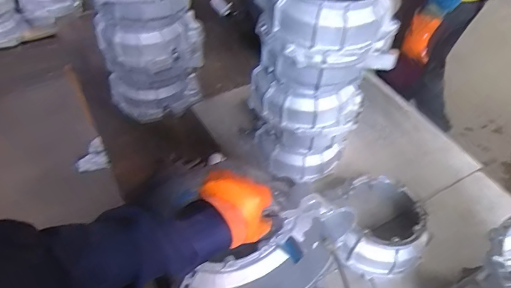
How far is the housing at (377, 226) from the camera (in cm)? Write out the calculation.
Edge pixels: (337, 241), (429, 241)
True size ≈ 27.8 cm
Apparent size = 429 − 337 = 92 px
Focal length ≈ 380 px
Depth = focal length × true size ÷ apparent size = 380 × 27.8 ÷ 92 = 114.8 cm
